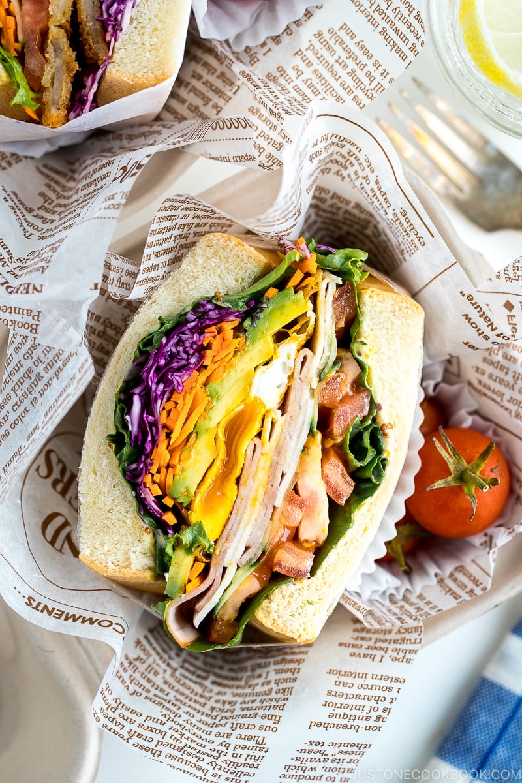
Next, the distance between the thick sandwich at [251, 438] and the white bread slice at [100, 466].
about 46 millimetres

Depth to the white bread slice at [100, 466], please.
about 290 millimetres

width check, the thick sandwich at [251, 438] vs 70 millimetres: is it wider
yes

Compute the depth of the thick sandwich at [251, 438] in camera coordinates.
about 278 millimetres

